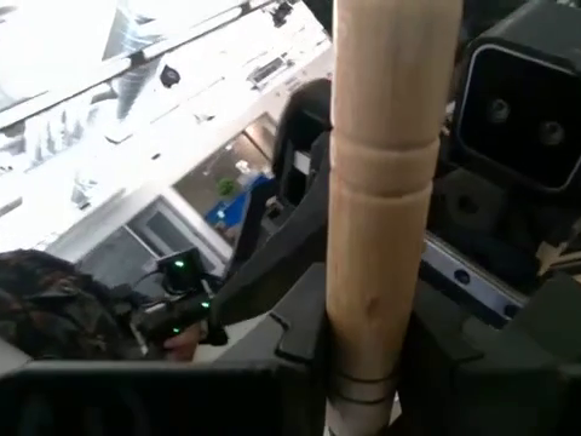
Q1. Report the depth value at the handle at 383,181.
A1. 2.2 inches

Q2. Report the depth value at the spot at 320,351.
A2. 2.7 inches

Q3. Report the depth value at the spot at 375,267.
A3. 2.5 inches

Q4. Report the depth value at the spot at 482,95.
A4. 4.9 inches

Q5. Report the depth value at the spot at 149,34.
A5. 125.6 inches

Q6. Report the depth value at the spot at 91,84.
A6. 111.5 inches

